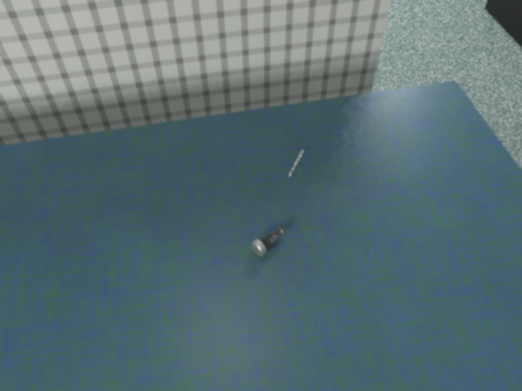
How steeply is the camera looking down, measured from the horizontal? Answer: approx. 51 degrees
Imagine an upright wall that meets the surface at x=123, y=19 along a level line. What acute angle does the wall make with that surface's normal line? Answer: approx. 90 degrees
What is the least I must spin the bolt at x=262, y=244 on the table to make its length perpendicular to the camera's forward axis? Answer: approx. 41 degrees
